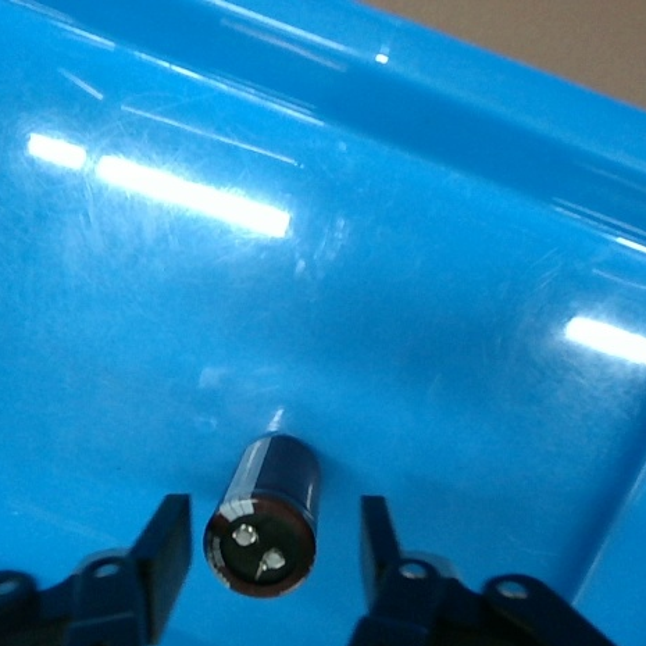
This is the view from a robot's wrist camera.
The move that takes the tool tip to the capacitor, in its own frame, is 0.1 centimetres to the left, 2.0 centimetres up and 2.6 centimetres back.
